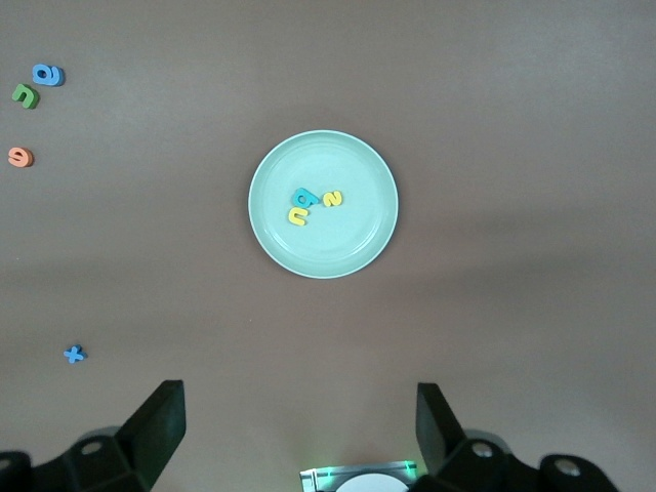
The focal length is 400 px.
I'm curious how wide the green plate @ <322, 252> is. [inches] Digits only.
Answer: 7.8
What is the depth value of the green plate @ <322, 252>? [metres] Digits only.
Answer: 0.563
